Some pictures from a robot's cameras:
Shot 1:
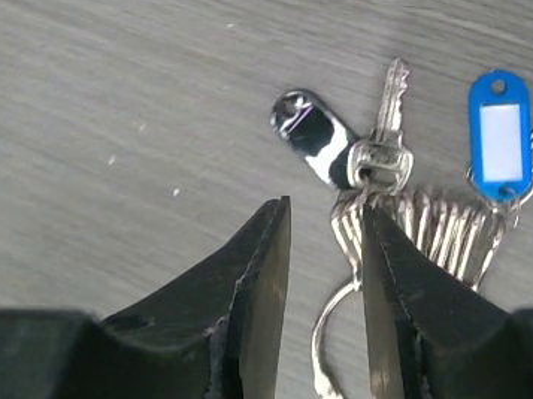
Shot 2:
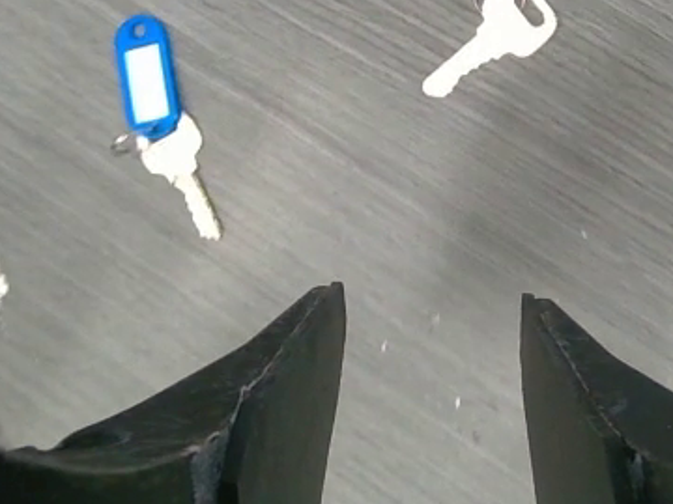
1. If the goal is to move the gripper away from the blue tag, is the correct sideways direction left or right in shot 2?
right
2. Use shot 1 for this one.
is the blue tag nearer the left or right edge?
right
